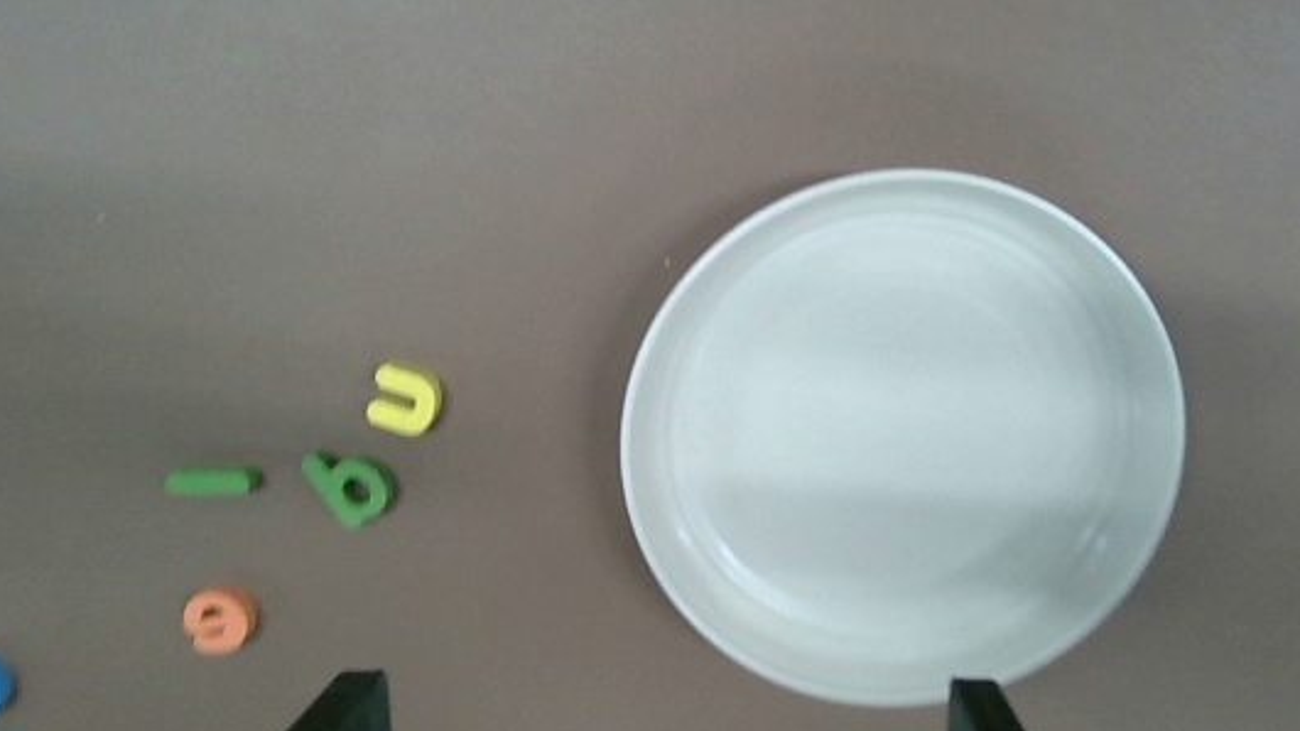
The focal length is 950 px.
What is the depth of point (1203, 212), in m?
0.337
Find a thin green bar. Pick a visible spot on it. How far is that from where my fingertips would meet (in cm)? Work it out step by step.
Where the fingertips would meet: at (677, 700), depth ≈ 16.4 cm
Thin green bar: at (207, 479), depth ≈ 35.9 cm
Ahead = object depth - fingertip depth = 35.9 - 16.4 = 19.5 cm
Right of the fingertips ≈ -19.2 cm
Down from the fingertips ≈ -1.2 cm
Total distance = √(ahead² + right² + down²) = √(19.5² + (-19.2)² + (-1.2)²) = 27.4 cm
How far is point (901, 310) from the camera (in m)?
0.343
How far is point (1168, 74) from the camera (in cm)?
32.7
